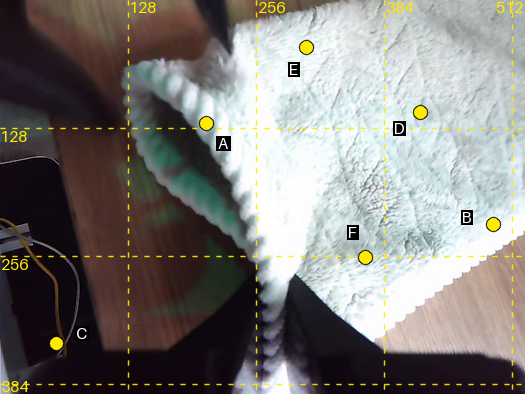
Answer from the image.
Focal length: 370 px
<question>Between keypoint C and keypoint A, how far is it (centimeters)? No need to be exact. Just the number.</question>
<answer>65</answer>
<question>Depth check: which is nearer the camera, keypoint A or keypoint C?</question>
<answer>keypoint A</answer>
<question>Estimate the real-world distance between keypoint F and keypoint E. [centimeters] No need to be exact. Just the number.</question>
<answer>9</answer>
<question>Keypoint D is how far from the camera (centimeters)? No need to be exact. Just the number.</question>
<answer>17</answer>
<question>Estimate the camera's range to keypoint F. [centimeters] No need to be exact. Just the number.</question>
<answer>15</answer>
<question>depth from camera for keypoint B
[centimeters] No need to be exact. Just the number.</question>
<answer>17</answer>
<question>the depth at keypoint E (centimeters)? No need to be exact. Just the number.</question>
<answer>16</answer>
